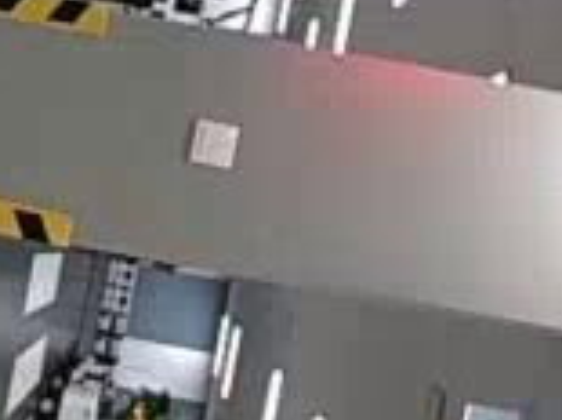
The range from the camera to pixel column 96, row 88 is 224.6 cm.
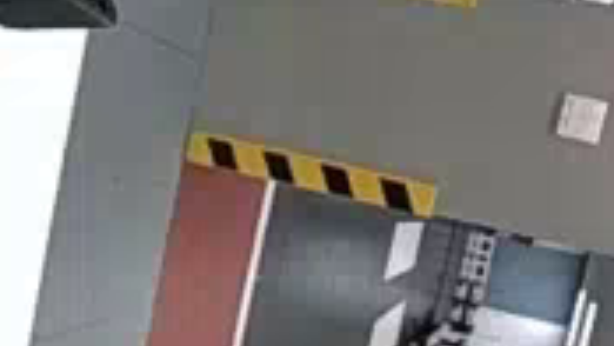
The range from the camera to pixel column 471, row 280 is 1411.5 cm.
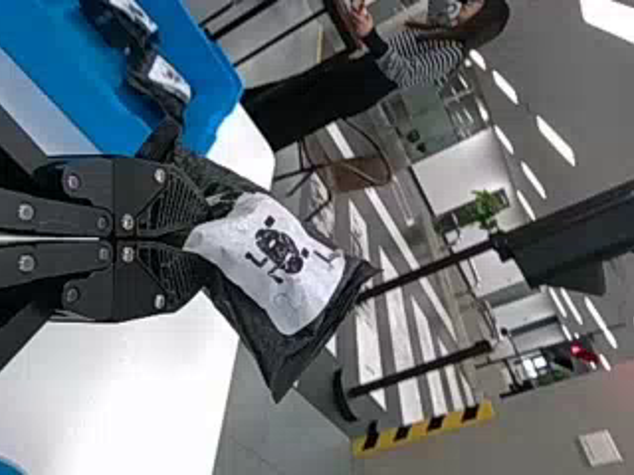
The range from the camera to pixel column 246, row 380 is 181.1 cm.
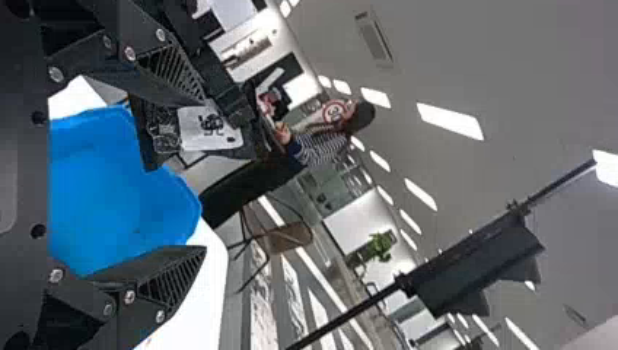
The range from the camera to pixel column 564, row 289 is 347.9 cm.
